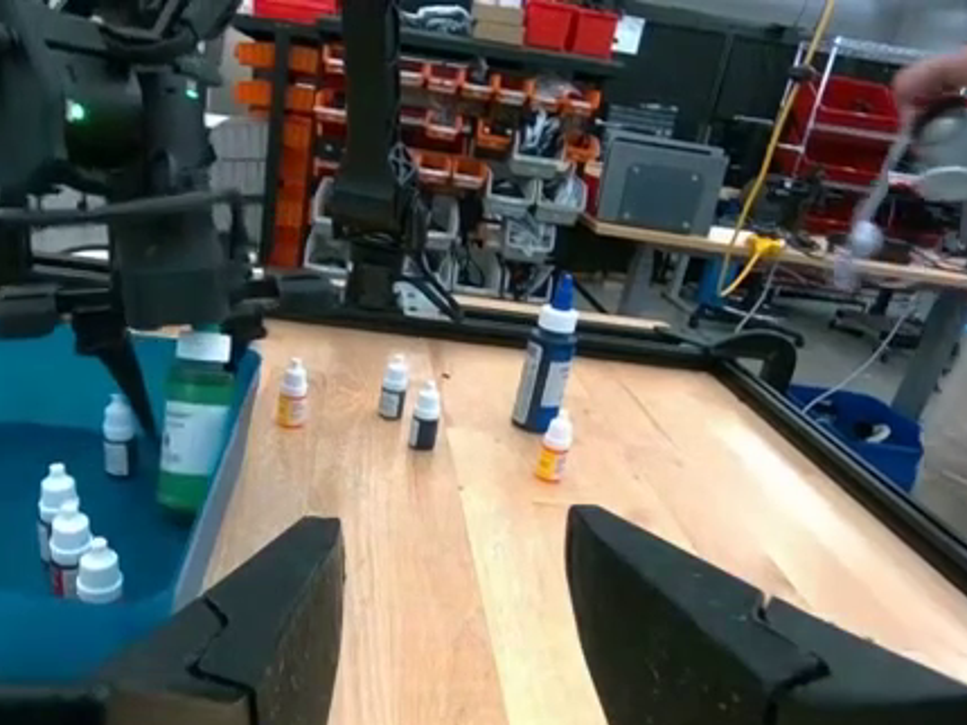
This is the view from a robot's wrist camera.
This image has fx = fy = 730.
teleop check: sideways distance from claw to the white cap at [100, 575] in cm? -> left 11.9cm
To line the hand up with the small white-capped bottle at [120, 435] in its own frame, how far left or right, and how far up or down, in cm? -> left 16.1cm; down 10.1cm
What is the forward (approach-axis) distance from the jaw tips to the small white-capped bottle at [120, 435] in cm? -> 28.1cm
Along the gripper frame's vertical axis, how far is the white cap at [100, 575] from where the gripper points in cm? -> down 9.9cm
